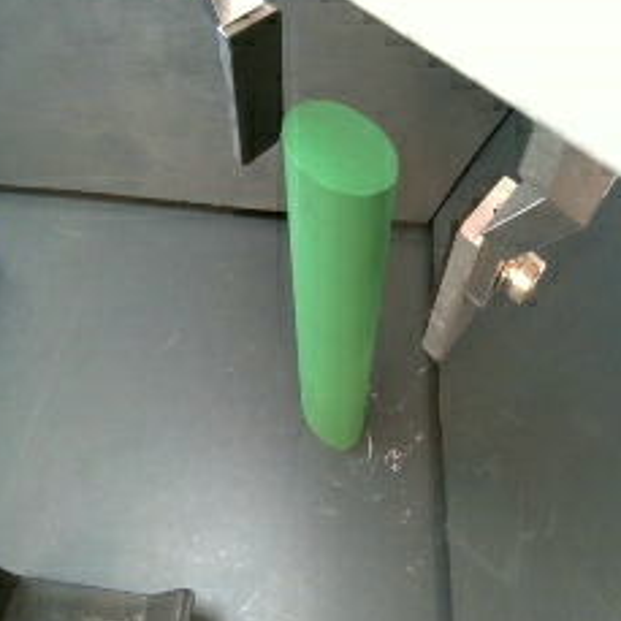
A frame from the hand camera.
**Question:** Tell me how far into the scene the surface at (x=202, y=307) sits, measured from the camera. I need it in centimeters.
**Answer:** It's roughly 29.6 centimeters from the lens.

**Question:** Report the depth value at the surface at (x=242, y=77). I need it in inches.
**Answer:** Approximately 5.2 inches.

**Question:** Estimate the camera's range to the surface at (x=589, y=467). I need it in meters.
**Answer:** That's 0.179 meters.

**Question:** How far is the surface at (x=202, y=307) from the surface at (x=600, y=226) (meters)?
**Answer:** I'd say 0.240 meters.

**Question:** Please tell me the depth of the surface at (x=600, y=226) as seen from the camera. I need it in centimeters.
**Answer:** Close to 21.4 centimeters.

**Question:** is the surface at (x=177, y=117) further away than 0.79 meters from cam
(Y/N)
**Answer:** N

